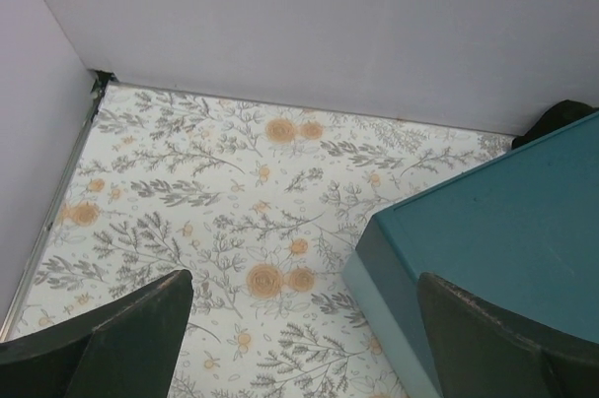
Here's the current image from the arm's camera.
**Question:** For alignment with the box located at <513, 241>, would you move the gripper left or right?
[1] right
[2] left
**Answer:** [1] right

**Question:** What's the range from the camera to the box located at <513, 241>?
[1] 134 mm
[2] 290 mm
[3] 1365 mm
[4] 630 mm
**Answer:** [2] 290 mm

